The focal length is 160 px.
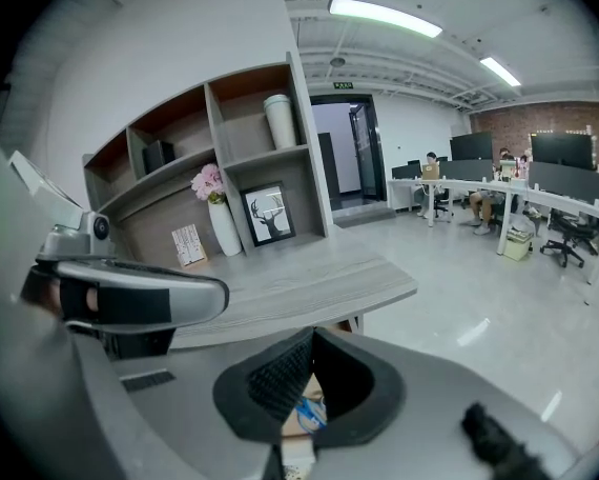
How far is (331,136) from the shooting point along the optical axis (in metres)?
3.388

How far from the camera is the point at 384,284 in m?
0.219

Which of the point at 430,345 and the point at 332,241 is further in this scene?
the point at 430,345

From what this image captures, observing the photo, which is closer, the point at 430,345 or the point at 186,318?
the point at 186,318

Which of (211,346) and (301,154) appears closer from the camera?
(211,346)

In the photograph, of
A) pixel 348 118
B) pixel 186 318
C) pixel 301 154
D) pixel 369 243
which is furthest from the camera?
pixel 348 118

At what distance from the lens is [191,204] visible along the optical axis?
1.807 ft

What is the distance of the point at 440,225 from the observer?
6.790 ft

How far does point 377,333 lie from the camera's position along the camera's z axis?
80.2 cm

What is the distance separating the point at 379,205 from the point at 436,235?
1529mm

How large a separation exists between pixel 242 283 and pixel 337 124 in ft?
13.739

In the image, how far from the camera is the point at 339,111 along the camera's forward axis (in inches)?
122.75

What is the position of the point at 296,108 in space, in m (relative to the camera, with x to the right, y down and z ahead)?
(-0.015, -0.393, 0.408)

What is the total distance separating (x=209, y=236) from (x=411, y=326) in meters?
1.187

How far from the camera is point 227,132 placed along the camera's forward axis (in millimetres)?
485

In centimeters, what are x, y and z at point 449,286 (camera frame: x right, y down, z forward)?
(119.7, 36.1, 92.4)

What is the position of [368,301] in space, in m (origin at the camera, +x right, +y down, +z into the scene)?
(0.094, 0.084, 0.196)

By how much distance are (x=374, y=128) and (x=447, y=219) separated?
2.327 metres

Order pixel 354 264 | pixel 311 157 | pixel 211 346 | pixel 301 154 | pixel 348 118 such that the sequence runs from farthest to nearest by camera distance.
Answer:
pixel 348 118, pixel 301 154, pixel 311 157, pixel 354 264, pixel 211 346

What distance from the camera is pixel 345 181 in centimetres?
376.4

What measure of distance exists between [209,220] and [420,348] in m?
1.201

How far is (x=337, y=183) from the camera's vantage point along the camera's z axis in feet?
12.355

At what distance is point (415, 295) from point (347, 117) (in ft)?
13.173
